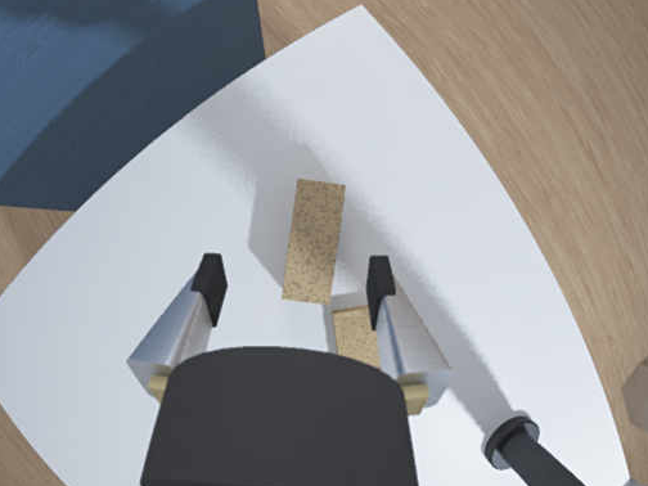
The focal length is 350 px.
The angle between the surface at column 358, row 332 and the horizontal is 0°.
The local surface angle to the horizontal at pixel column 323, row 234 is 0°.
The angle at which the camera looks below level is 84°.
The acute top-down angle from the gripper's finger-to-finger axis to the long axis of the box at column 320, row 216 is 83°.
